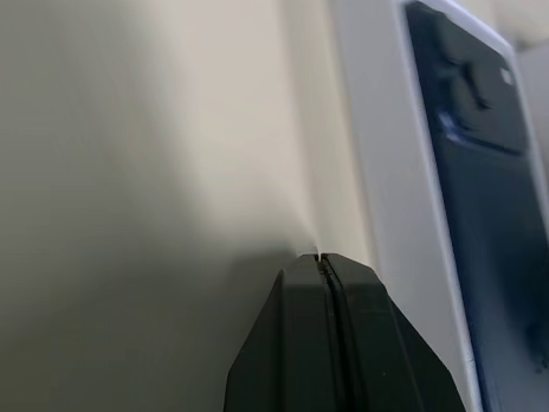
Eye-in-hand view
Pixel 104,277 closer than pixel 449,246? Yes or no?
yes
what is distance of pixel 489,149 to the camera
approx. 0.142 m
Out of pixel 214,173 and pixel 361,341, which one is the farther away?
pixel 214,173
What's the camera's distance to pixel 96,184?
approx. 0.077 m
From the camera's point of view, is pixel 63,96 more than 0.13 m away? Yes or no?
no
